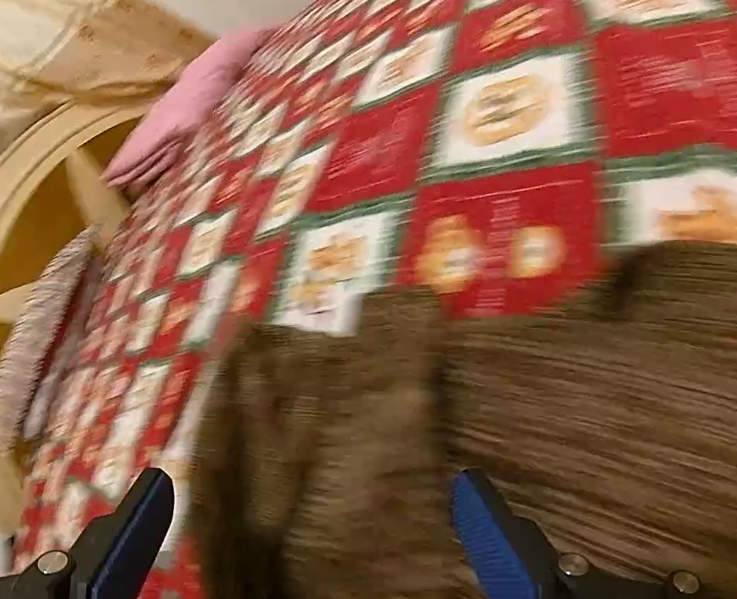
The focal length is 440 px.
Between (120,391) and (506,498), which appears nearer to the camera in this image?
(506,498)

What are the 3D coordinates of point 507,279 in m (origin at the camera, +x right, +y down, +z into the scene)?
(0.050, -0.008, 0.150)

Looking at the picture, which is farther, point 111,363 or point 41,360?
point 41,360

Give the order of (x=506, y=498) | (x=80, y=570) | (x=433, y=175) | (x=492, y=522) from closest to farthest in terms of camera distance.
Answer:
(x=80, y=570)
(x=492, y=522)
(x=506, y=498)
(x=433, y=175)

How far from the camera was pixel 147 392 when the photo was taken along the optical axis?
1.221 feet

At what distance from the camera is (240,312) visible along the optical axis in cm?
29.0

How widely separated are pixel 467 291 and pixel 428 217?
0.160ft

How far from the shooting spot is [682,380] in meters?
0.089

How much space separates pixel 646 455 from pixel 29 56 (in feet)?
6.174

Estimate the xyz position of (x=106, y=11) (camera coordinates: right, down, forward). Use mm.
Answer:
(-993, -1243, 1254)

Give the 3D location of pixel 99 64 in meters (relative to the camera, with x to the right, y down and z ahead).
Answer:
(-0.965, -0.947, 1.245)

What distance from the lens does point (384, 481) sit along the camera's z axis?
13.4 cm

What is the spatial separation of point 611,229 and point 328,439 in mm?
128

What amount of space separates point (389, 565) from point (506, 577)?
0.059 metres

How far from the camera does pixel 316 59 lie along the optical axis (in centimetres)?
52.6

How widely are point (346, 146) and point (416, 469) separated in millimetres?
221

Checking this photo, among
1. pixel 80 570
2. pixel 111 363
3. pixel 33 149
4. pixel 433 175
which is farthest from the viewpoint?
pixel 33 149

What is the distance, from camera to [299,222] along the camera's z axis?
0.278m

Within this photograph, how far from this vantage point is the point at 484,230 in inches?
6.63

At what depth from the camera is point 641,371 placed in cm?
9.9

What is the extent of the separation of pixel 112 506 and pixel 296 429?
0.273 metres

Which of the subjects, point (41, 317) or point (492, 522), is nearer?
point (492, 522)

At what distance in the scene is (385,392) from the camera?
155mm
